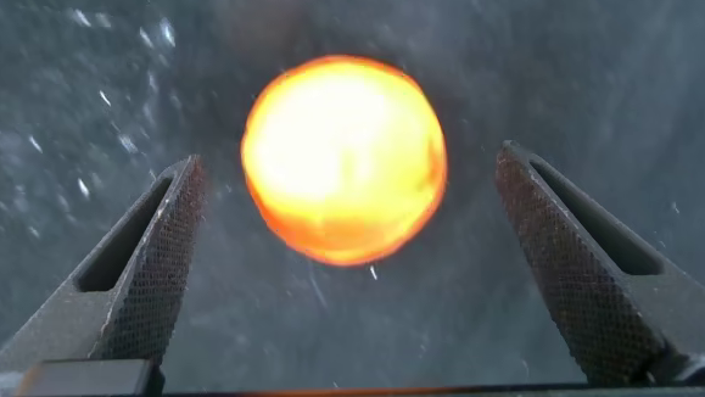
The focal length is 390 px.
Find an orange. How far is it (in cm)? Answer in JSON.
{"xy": [343, 158], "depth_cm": 11.0}
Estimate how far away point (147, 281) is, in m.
0.083
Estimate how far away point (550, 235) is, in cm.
9.2
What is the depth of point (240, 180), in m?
0.177
